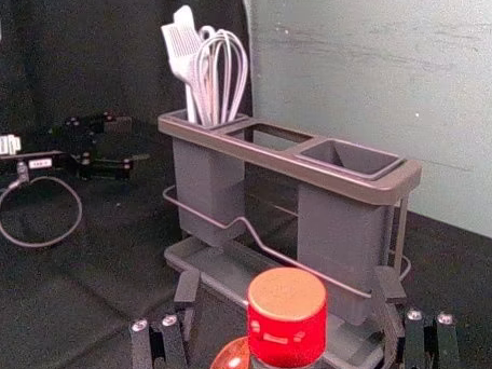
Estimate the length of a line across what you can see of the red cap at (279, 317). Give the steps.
True span ≈ 2.8 cm
Opposite edges: (247, 317), (327, 317)
Span in pixels = 327 − 247 = 80 px
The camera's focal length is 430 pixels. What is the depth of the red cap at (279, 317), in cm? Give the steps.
Depth = focal length × true span / span in pixels = 430 × 2.8 / 80 = 15.1 cm
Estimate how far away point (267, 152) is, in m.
0.313
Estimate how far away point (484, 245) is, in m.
0.474
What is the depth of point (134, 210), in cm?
55.3
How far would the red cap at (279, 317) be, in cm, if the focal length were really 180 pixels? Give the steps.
Depth = focal length × true span / span in pixels = 180 × 2.8 / 80 = 6.3 cm
